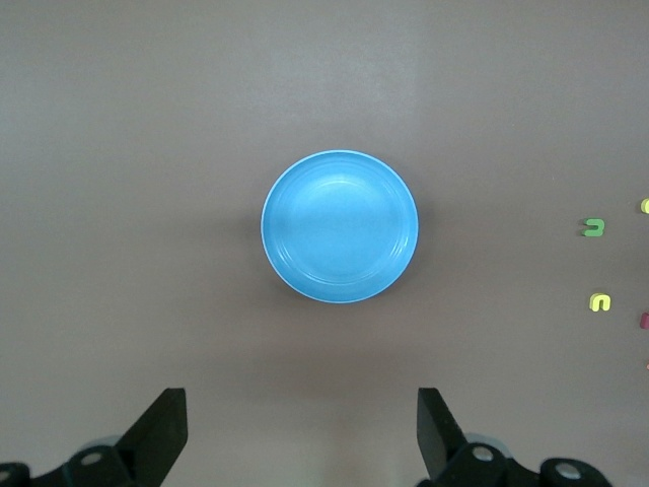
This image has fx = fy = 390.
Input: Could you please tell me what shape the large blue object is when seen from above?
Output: Round, like a circle
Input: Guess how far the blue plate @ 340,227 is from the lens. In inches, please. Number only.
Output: 20.1
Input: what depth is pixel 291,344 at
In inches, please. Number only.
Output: 22.1
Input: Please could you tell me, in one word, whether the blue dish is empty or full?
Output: Empty
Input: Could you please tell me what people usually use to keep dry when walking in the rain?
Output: An umbrella or raincoat
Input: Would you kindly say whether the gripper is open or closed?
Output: It is open
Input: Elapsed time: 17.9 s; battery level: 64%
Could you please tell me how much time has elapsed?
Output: 17.9 seconds
